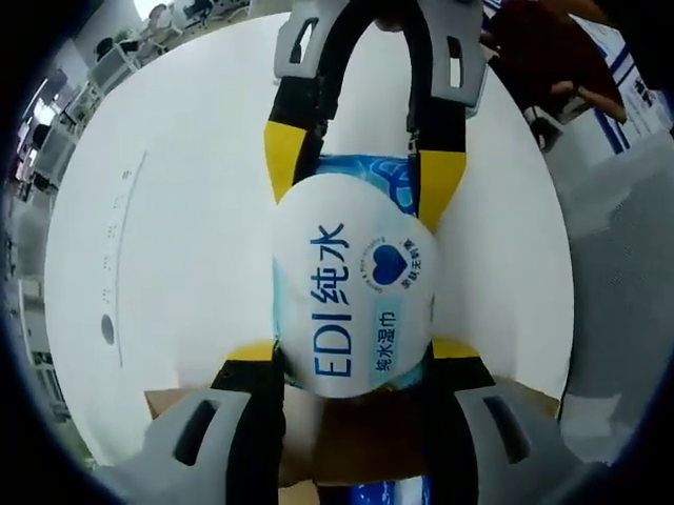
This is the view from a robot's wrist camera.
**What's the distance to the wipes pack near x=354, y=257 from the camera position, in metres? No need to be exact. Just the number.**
0.09

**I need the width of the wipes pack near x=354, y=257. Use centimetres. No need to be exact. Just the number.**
7

